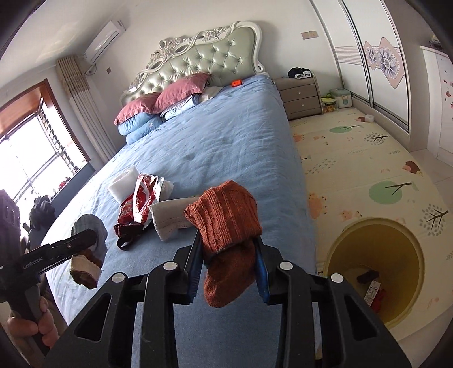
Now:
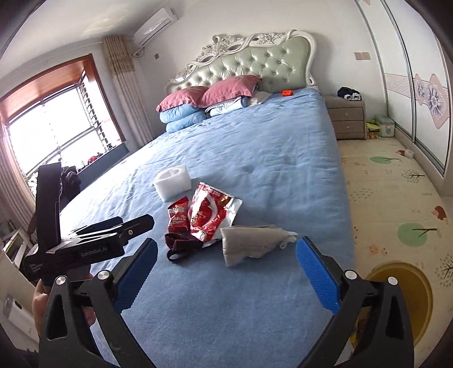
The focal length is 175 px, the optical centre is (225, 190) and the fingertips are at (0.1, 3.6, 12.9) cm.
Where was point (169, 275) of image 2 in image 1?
[120, 261]
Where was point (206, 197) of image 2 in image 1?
[140, 184]
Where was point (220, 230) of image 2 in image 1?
[149, 207]
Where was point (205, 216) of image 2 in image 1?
[141, 201]
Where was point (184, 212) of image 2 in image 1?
[130, 205]
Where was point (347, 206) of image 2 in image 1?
[284, 168]
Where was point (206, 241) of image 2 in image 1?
[144, 222]
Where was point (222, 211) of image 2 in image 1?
[152, 192]
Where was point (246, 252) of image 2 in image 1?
[175, 224]
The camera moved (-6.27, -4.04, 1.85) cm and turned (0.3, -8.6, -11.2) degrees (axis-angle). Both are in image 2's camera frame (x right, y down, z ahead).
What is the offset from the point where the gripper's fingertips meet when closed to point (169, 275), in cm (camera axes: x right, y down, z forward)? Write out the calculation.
Same point in image 1: (120, 261)
Lens distortion: large, but it mostly cancels out here
With the camera's turn undone = (120, 261) rotated by (-0.3, 8.6, 11.2) degrees = (142, 239)
Disparity in y = 239 - 275 = -36 px
Pixels from centre = 239 - 190 = 49 px
Depth = (focal length * move down - pixels from centre * move ahead) / disparity = (175 * (-4.04) - 49 * 1.85) / (-36) = (-707 - 90.65) / (-36) = -797.65 / (-36) = 22.2 cm
Right of the camera: about -8.1 cm
Down from the camera: about 12.3 cm
From the fingertips = (right, down, depth) - fingertips = (-8.1, 12.3, 22.2) - (0.1, 3.6, 12.9) = (-8.2, 8.7, 9.3) cm
Would closing now pinch that exact spot? no
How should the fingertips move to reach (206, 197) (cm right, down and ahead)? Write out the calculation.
Same point in image 1: (140, 184)
Lens distortion: too large to triangulate
Estimated depth: about 24.7 cm
Right of the camera = (x - centre x) * depth / focal length = (206 - 225) * 24.7 / 175 = -2.7 cm
Down from the camera = (y - centre y) * depth / focal length = (197 - 190) * 24.7 / 175 = 1.0 cm
From the fingertips = (right, down, depth) - fingertips = (-2.7, 1.0, 24.7) - (0.1, 3.6, 12.9) = (-2.8, -2.6, 11.8) cm
Would closing now pinch that exact spot? no
